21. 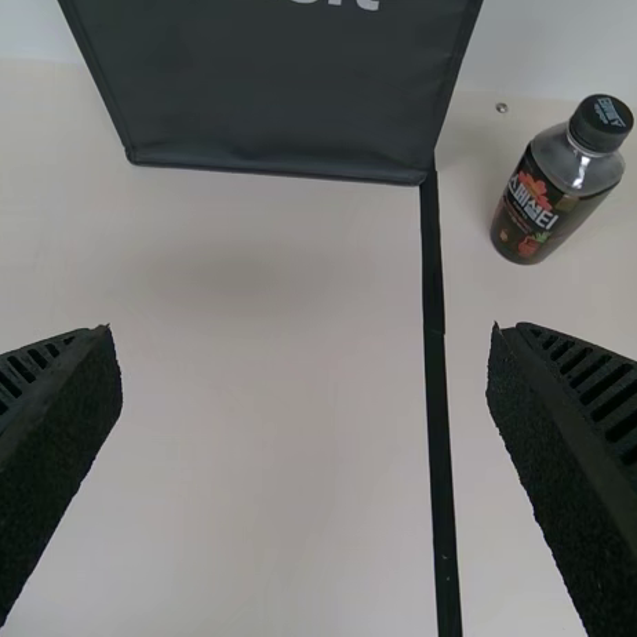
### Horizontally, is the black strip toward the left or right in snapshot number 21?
right

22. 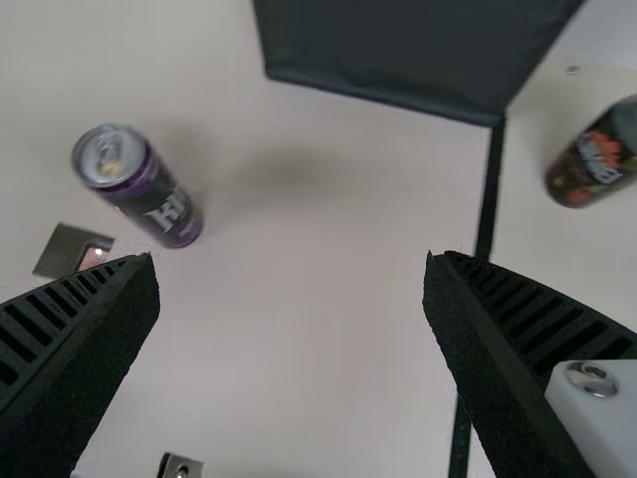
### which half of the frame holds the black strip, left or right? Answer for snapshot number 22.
right

